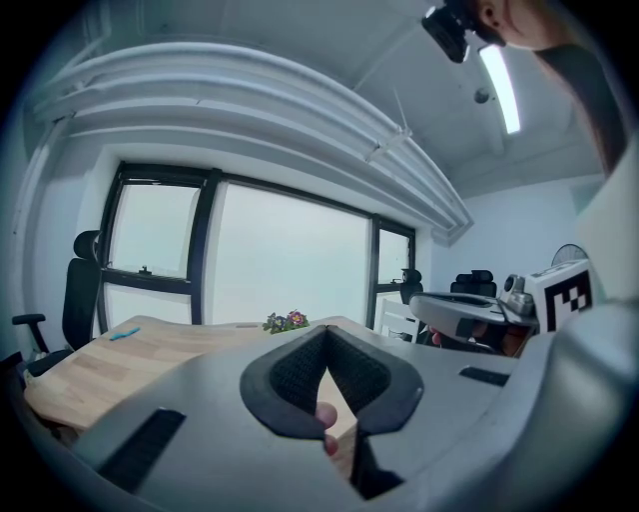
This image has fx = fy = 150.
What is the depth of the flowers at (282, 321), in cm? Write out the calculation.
Actual size: about 20.1 cm
Edges: (261, 326), (306, 317)
Size in pixels = sqrt((306 - 261)^2 + (326 - 317)^2) = 46 px
Distance = focal length * actual size / size in pixels = 150 * 20.1 / 46 = 65.5 cm
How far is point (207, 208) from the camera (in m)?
0.90
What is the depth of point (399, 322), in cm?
109.9
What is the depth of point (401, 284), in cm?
132.0
